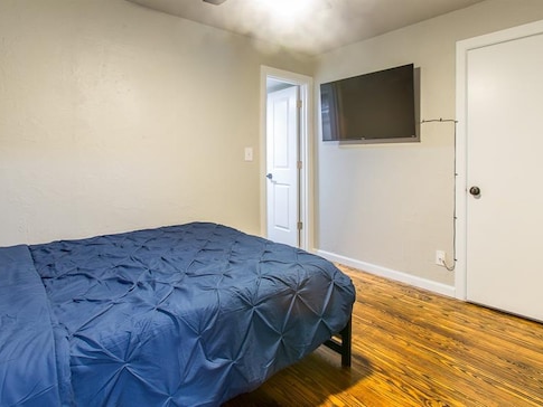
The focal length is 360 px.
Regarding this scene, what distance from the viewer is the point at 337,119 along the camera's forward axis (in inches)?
142

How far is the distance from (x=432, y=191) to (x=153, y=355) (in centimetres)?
254

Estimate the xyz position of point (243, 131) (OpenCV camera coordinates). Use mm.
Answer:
(-261, -690, 3460)

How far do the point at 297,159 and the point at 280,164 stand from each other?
1.01 feet

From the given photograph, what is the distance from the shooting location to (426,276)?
121 inches

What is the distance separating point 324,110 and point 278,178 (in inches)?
40.9

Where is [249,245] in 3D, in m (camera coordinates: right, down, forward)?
(-0.13, 0.25, 2.18)

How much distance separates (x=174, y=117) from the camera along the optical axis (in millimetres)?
3035

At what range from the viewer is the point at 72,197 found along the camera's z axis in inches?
102

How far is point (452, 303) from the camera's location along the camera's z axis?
276 centimetres

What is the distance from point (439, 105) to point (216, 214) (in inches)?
84.4

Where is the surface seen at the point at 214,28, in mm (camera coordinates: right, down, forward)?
(-497, -1545, 3211)

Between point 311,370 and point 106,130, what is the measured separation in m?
2.16

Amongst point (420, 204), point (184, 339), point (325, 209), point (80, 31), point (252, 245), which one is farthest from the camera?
point (325, 209)

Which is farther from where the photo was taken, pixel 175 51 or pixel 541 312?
pixel 175 51

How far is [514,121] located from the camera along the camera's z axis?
95.5 inches

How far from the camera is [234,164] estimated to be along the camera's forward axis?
3424 mm

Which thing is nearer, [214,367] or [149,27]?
[214,367]

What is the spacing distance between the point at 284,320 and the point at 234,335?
261mm

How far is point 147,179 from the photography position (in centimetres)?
293

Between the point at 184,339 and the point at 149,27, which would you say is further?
the point at 149,27

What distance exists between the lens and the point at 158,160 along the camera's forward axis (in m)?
2.98

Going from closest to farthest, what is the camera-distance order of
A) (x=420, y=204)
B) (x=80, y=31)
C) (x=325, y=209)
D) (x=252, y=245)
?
(x=252, y=245) → (x=80, y=31) → (x=420, y=204) → (x=325, y=209)
